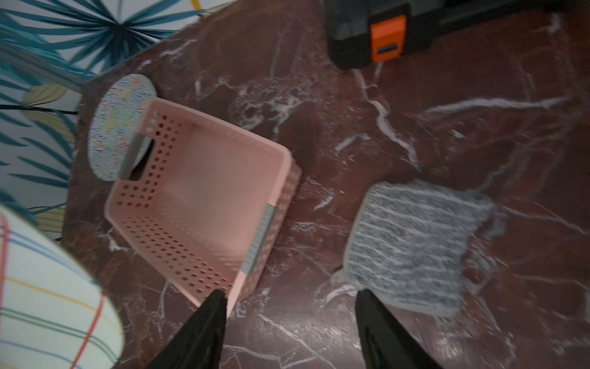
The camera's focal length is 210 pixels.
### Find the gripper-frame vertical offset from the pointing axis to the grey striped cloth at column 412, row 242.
down: 6 centimeters

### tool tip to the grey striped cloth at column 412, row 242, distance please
17 centimeters

